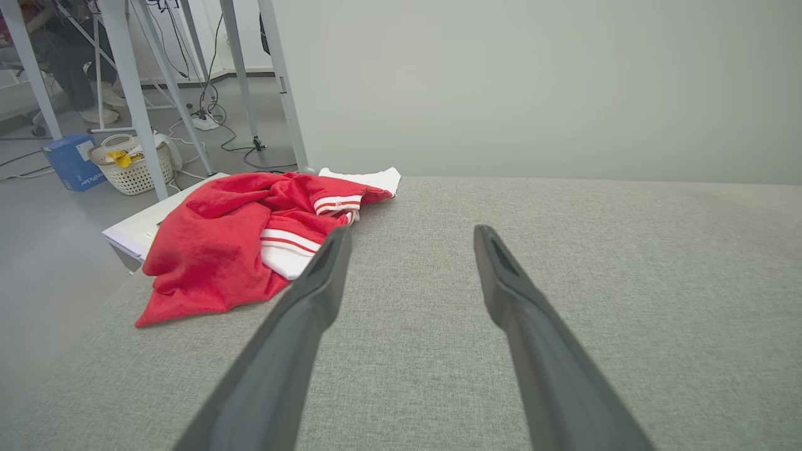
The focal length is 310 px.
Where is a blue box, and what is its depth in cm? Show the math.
Pixel: (79, 173)
Edge pixels: (64, 137), (85, 190)
Size in pixels = sqrt((85 - 64)**2 + (190 - 137)**2) = 57 px
True size ~ 18.7 cm
Depth = focal length * true size / size in pixels = 310 * 18.7 / 57 = 101.7 cm
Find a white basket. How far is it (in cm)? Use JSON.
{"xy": [132, 180], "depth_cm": 97.6}
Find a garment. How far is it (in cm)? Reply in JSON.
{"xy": [254, 215], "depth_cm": 28.4}
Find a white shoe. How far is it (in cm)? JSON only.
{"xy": [88, 113], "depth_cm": 153.6}
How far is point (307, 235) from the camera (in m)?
0.291
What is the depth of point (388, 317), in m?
0.241
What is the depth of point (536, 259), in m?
0.288
